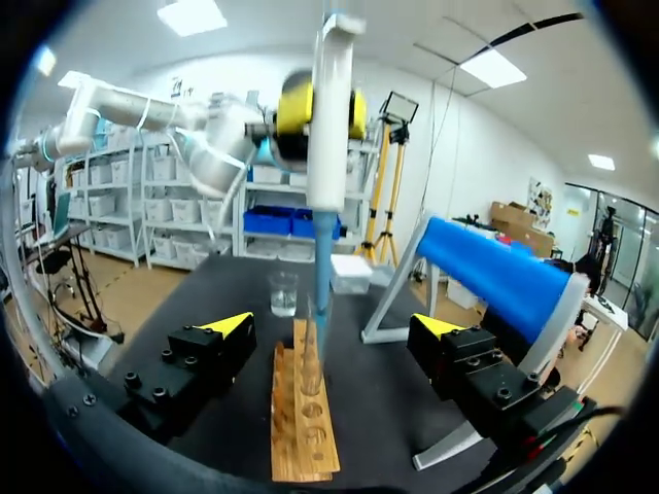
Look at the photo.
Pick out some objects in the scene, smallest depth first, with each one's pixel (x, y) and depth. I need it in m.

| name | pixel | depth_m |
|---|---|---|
| white storage bin | [350, 274] | 0.579 |
| white storage bin | [164, 168] | 1.579 |
| white storage bin | [155, 209] | 1.623 |
| white storage bin | [262, 174] | 1.671 |
| white storage bin | [183, 210] | 1.705 |
| white storage bin | [296, 179] | 1.709 |
| blue storage bin | [268, 219] | 1.760 |
| white storage bin | [184, 249] | 1.777 |
| blue storage bin | [303, 226] | 1.808 |
| white storage bin | [165, 249] | 1.810 |
| white storage bin | [456, 291] | 2.039 |
| white storage bin | [291, 252] | 2.175 |
| cardboard box | [513, 213] | 2.334 |

